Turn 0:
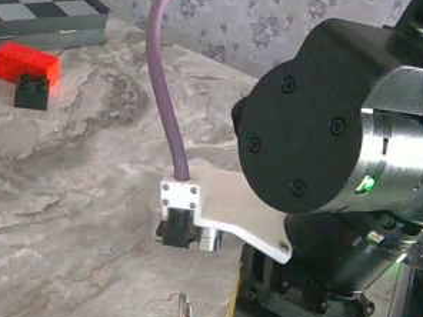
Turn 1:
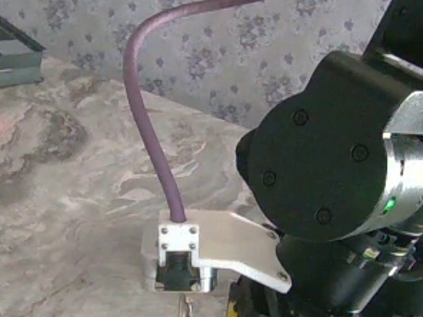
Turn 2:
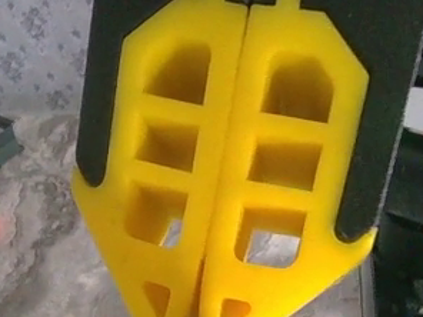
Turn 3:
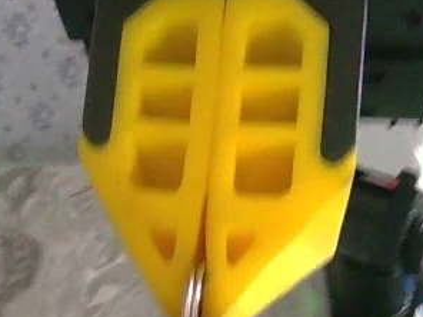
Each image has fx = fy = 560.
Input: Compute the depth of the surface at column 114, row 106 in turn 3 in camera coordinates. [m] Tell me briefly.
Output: Roughly 0.105 m from the viewpoint.
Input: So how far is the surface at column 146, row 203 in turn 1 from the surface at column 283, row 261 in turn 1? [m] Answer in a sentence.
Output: They're about 0.251 m apart.
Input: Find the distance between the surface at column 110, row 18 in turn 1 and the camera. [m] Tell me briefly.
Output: About 0.810 m.
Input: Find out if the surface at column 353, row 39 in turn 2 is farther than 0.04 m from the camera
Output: Yes.
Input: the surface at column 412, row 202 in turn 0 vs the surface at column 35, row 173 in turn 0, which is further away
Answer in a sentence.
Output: My answer is the surface at column 35, row 173 in turn 0.
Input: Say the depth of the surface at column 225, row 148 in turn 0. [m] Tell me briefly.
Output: 0.576 m.
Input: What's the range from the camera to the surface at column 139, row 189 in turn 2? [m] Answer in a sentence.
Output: That's 0.095 m.
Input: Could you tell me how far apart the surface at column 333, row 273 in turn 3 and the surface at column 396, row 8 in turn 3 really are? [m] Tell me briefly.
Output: Around 0.368 m, point to point.
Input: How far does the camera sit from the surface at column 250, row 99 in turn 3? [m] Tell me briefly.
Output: Roughly 0.104 m.
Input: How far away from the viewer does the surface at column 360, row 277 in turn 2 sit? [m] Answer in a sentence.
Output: I'd estimate 0.495 m.
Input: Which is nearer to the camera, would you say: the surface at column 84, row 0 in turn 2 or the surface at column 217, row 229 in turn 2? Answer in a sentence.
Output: The surface at column 217, row 229 in turn 2 is closer.
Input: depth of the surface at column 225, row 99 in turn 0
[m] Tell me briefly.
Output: Close to 0.658 m.
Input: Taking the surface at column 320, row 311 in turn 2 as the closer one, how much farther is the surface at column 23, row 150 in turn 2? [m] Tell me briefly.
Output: 0.229 m.
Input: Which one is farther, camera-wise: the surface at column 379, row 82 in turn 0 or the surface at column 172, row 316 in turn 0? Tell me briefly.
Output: Farther: the surface at column 172, row 316 in turn 0
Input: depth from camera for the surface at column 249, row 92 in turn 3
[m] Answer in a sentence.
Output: That's 0.103 m.
